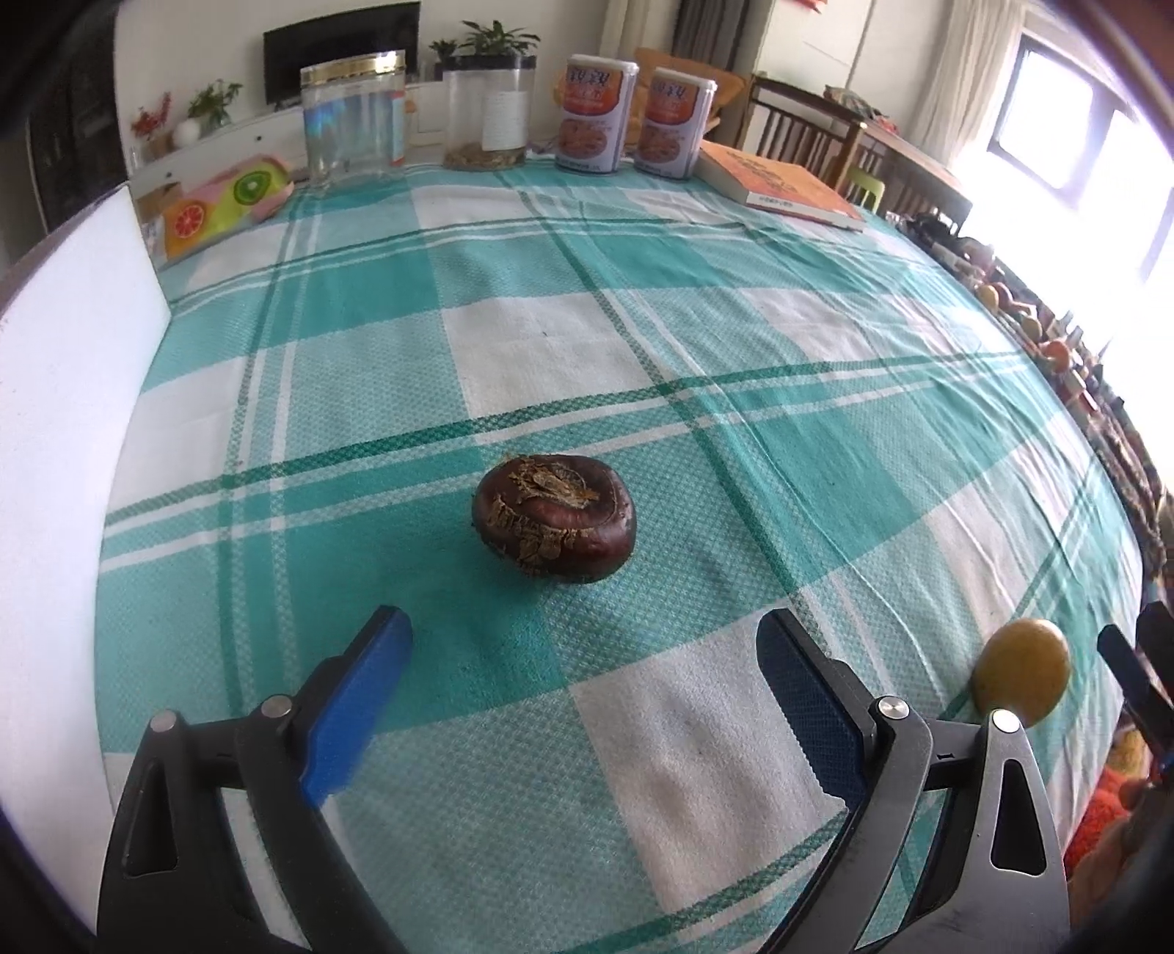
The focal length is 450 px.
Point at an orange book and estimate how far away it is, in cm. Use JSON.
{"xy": [752, 180], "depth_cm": 36.6}
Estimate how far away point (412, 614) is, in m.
0.121
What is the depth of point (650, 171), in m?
0.381
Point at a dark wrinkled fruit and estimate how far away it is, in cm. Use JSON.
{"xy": [560, 514], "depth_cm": 11.5}
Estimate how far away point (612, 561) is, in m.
0.117
